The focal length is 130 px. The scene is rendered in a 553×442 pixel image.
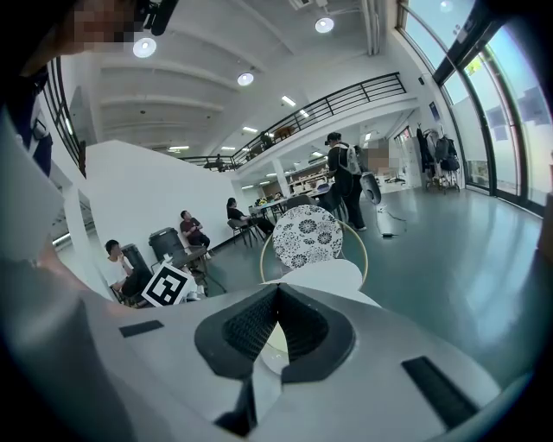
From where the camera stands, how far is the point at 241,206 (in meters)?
5.522

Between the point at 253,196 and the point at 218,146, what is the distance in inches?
112.30

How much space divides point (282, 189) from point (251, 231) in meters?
2.391

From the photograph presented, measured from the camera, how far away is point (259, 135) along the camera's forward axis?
186.86 inches

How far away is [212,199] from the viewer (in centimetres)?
361.0

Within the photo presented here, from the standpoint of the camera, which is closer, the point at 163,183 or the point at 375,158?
the point at 163,183

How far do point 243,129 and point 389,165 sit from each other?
6296 millimetres

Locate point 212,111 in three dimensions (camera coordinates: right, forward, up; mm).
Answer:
(-2676, 4123, 4457)

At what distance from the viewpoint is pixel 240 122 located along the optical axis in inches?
172.32

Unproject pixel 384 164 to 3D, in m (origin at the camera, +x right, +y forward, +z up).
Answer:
(4.570, 4.474, 2.403)

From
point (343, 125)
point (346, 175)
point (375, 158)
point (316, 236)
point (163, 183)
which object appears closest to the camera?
point (316, 236)

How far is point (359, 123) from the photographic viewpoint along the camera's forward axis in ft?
10.042

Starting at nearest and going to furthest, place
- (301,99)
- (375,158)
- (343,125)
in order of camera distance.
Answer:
(343,125) < (301,99) < (375,158)

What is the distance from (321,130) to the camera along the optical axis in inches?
140.06

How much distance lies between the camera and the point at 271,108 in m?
3.938

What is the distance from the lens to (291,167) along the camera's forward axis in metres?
5.166

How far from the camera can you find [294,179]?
4864 millimetres

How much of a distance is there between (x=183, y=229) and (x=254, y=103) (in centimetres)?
485.9

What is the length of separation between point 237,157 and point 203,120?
2.262m

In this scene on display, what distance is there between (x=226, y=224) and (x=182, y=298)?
390.3 centimetres

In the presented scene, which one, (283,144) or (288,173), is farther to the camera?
(288,173)

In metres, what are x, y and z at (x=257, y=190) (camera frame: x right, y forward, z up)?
(-1.012, 6.144, 1.429)
